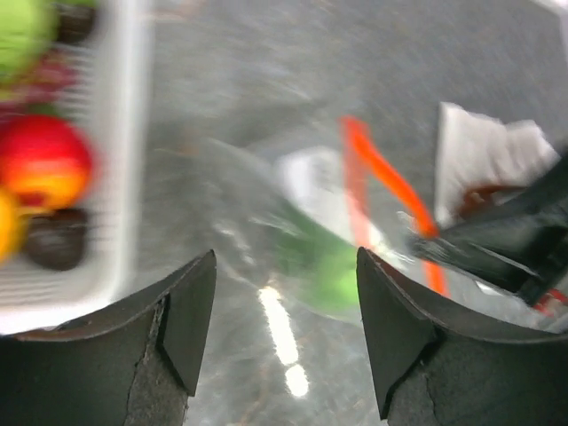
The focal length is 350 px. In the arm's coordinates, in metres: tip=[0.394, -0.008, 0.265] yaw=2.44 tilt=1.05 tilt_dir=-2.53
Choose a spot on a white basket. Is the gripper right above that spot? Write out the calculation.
White basket: at (127, 40)
Going straight down, the gripper lands at: (194, 255)
Gap right in the picture ≈ -0.074 m
Gap up in the picture ≈ 0.167 m
Picture right, in the arm's axes = (cos(yaw), sin(yaw)) = (cos(2.44), sin(2.44)) = (-0.764, 0.645)
Picture up, in the arm's axes = (-sin(yaw), cos(yaw)) = (-0.645, -0.764)
Move = gap right × picture right + gap up × picture up = -0.074 × (-0.764, 0.645) + 0.167 × (-0.645, -0.764) = (-0.051, -0.175) m
New position = tip + move = (0.394, -0.008) + (-0.051, -0.175) = (0.343, -0.183) m
Distance to move = √((-0.051)² + (-0.175)²) = 0.182 m
Lined up (within 0.02 m)? 0.182 ≥ 0.02, so no
